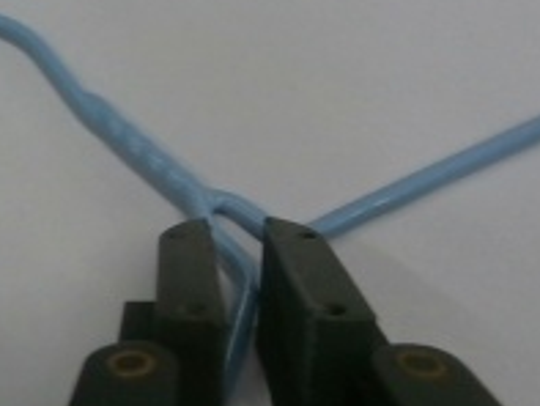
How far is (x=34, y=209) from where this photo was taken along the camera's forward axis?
0.116 metres

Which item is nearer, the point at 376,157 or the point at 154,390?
the point at 154,390

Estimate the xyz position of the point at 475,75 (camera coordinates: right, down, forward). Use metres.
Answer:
(0.044, -0.027, 0.139)

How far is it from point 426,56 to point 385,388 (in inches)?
3.68

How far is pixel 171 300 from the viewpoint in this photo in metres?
0.073

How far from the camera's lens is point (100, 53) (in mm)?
133

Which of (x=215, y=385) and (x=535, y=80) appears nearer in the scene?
(x=215, y=385)

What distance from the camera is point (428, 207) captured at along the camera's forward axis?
12.5 centimetres

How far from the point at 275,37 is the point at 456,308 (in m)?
0.070

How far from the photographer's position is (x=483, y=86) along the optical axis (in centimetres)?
13.8

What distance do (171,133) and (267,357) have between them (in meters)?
0.056

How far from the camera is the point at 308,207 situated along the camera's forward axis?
4.80 inches

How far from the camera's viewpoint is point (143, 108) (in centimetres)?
12.8

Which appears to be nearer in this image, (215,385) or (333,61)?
(215,385)

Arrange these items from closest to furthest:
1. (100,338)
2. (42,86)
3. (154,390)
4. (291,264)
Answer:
(154,390), (291,264), (100,338), (42,86)

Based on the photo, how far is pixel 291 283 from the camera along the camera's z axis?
79mm

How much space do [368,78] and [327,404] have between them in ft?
0.273

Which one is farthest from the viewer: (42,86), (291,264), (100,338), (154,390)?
(42,86)

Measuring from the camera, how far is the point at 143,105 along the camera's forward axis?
0.128m

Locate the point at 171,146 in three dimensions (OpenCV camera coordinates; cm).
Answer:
(-2.1, -1.2, 12.5)

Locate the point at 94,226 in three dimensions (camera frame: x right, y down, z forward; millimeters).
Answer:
(-35, 5, 116)

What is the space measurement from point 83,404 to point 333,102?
3.62 inches

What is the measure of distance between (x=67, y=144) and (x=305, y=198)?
0.051m
